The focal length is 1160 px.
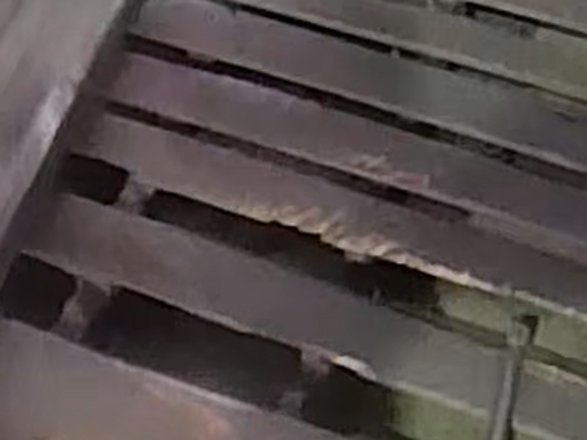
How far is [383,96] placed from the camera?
4.313 ft

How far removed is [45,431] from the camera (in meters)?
1.140

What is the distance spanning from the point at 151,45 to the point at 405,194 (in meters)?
0.350

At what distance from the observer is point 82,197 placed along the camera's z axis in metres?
1.256

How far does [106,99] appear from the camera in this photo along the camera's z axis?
1.318 meters

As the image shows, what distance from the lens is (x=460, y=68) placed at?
1.335 meters

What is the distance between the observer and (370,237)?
4.019 feet

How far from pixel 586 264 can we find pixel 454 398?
210mm

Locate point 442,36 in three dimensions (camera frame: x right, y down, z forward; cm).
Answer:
(17.4, -21.4, 135.8)

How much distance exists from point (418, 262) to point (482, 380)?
146 mm

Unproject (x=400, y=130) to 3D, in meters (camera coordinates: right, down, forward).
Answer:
(0.119, -0.099, 1.290)

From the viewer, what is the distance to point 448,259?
1.205 m

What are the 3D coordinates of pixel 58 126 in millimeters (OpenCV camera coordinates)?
(-252, -100, 1254)

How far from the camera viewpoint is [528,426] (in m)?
1.117

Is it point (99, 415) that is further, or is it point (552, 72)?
point (552, 72)

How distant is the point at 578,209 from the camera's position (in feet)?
4.050

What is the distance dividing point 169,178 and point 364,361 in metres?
0.301

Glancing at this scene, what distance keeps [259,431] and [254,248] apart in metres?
0.203

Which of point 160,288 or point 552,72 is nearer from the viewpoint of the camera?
point 160,288

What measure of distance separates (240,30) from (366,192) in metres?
0.267

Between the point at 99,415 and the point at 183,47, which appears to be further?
the point at 183,47
